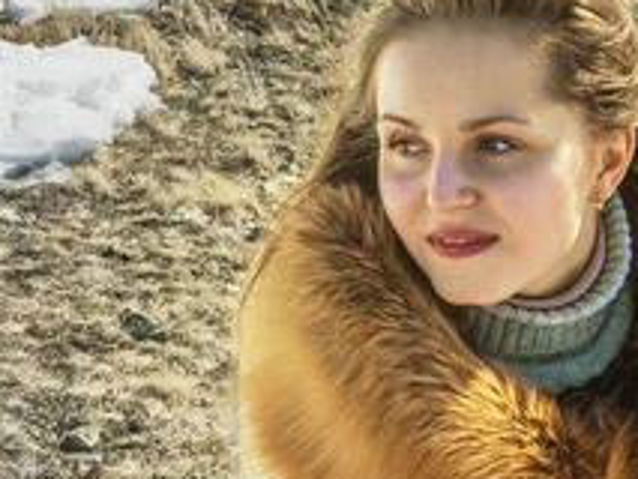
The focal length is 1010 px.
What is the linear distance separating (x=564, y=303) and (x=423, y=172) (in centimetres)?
28

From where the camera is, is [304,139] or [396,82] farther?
[304,139]

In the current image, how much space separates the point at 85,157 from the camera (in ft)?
16.6

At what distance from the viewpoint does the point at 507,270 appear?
1.28m

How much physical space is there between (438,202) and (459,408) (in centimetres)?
25

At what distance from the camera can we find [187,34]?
6.66 m

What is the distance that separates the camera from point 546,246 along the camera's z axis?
1276 millimetres

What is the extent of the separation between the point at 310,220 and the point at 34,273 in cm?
299

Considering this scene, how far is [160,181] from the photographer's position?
491cm

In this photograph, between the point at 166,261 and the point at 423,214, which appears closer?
the point at 423,214

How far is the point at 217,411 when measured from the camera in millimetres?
3326

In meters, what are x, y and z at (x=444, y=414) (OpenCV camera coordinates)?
(0.13, 0.19, 1.13)

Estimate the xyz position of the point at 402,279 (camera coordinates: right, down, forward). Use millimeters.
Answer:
(97, 48, 1232)

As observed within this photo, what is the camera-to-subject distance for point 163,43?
6.46 metres

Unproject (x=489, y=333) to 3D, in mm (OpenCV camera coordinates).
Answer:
(220, 124, 1363)

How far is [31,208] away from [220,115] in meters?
1.49

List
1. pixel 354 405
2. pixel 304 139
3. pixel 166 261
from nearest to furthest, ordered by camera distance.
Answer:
pixel 354 405, pixel 166 261, pixel 304 139

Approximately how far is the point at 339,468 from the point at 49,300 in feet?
9.56

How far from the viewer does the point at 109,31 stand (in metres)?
6.64

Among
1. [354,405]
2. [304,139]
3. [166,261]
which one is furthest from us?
[304,139]

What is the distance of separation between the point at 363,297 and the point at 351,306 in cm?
2

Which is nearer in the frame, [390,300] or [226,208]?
[390,300]

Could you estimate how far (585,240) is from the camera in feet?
4.55
